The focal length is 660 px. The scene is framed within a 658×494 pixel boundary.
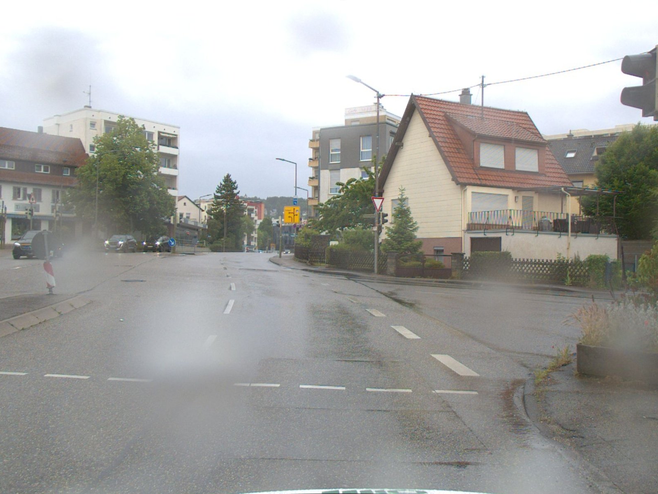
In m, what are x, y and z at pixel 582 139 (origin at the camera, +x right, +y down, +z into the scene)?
(22.39, -9.03, 58.13)

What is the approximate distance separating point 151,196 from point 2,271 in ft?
200

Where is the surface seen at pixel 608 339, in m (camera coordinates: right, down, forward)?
(3.13, 0.98, 7.38)

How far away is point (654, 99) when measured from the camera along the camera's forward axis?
5674 mm

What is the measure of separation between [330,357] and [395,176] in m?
29.7

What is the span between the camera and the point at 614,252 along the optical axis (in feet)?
109

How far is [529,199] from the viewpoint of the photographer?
34.6 metres

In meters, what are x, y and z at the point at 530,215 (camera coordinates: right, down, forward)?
(10.54, -1.58, 34.61)

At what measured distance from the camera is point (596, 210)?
133ft

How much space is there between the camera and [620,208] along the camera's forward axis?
39.6 m

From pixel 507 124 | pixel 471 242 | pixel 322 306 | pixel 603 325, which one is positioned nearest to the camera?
pixel 603 325

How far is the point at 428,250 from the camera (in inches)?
1381

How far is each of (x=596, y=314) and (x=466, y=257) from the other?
25264 millimetres

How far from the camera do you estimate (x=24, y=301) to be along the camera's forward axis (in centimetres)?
1391

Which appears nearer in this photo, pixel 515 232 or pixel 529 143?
pixel 515 232

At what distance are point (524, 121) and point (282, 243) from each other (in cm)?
2923

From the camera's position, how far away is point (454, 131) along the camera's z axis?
35.0 metres

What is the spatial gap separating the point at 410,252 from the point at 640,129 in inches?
730

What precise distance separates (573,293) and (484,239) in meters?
10.0

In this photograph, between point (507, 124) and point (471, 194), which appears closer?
point (471, 194)

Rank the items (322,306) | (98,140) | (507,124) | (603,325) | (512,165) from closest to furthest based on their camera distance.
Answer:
(603,325) → (322,306) → (512,165) → (507,124) → (98,140)

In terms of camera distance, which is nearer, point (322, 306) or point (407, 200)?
point (322, 306)

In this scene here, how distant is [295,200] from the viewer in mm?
62568
